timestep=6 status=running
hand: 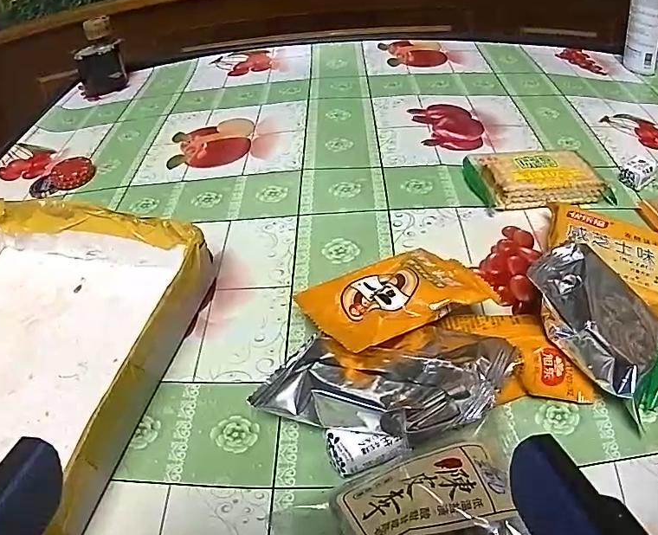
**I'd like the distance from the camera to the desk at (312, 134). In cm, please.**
44.8 centimeters.

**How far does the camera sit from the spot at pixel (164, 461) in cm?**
22.6 centimeters.

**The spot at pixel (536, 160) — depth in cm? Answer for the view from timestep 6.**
36.4 centimeters.

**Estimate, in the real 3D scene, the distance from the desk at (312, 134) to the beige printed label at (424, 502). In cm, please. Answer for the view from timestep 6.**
34.5 centimeters.

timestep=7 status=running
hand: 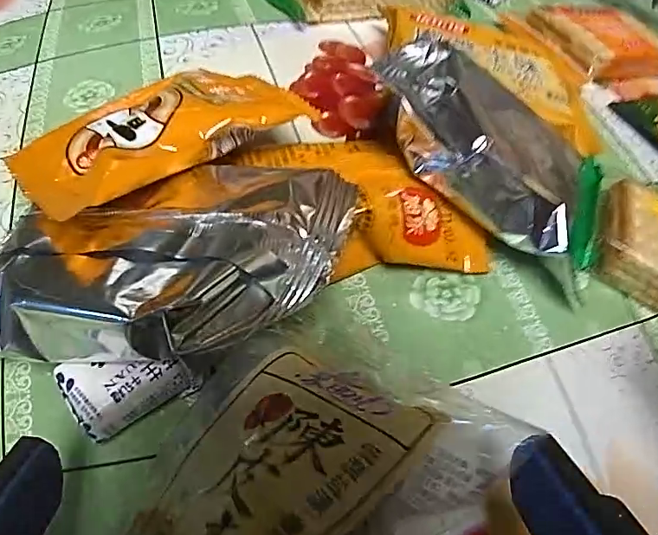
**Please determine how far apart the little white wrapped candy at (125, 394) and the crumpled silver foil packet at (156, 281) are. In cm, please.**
2.7 centimeters.

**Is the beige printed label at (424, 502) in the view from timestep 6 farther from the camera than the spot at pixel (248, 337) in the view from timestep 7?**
Yes.

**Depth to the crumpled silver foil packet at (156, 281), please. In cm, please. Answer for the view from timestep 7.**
11.5 centimeters.

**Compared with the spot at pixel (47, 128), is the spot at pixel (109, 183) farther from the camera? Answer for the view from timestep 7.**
No.

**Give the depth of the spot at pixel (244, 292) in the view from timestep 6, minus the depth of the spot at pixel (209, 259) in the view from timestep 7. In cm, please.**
19.0 centimeters.

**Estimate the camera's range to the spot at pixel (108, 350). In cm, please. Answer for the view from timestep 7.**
11.1 centimeters.

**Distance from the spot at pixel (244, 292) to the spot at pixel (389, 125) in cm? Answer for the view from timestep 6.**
22.6 centimeters.

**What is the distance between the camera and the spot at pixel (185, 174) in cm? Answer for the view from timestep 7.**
14.1 centimeters.

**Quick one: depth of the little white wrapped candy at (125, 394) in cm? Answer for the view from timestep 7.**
11.4 centimeters.

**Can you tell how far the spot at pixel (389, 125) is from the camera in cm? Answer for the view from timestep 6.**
45.6 centimeters.

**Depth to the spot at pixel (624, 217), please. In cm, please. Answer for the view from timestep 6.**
34.4 centimeters.

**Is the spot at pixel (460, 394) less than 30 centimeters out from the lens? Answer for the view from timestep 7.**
Yes.

